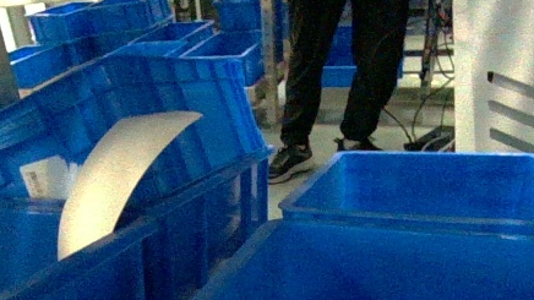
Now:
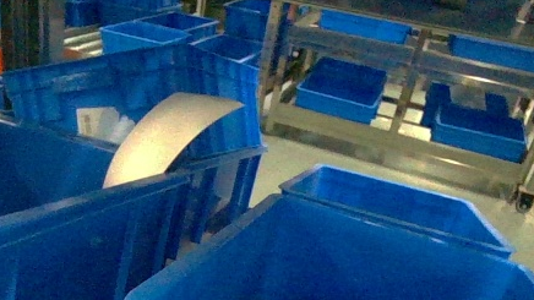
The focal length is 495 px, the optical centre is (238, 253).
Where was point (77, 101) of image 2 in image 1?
[17, 157]
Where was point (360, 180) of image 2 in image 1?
[392, 160]
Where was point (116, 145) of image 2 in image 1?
[63, 203]
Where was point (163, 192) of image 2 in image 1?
[117, 257]
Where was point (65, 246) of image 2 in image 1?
out of view
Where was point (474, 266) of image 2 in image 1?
out of view
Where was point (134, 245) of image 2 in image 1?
out of view
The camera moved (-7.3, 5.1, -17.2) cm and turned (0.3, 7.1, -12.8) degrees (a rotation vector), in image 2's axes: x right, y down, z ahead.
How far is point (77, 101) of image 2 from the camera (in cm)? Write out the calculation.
In image 1: (17, 157)
Lens distortion: small
Without the rotation = (17, 157) rotated by (-0.3, -7.1, 12.8) degrees = (-31, 97)
Parallax in x = -31 − 77 = -108 px
Pixels from centre = -31 − 238 = -269 px
Depth = (focal length × move right − pixels from centre × move ahead) ÷ parallax = (495 × (-7.3) − (-269) × (-17.2)) ÷ (-108) = (-3613.5 − 4626.8) ÷ (-108) = -8240.3 ÷ (-108) = 76.3 cm
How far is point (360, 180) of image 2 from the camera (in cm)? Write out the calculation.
In image 1: (392, 160)
Lens distortion: small
Without the rotation = (392, 160) rotated by (-0.3, -7.1, 12.8) degrees = (343, 194)
Parallax in x = 343 − 360 = -17 px
Pixels from centre = 343 − 238 = 105 px
Depth = (focal length × move right − pixels from centre × move ahead) ÷ parallax = (495 × (-7.3) − 105 × (-17.2)) ÷ (-17) = (-3613.5 − (-1806)) ÷ (-17) = -1807.5 ÷ (-17) = 106.3 cm
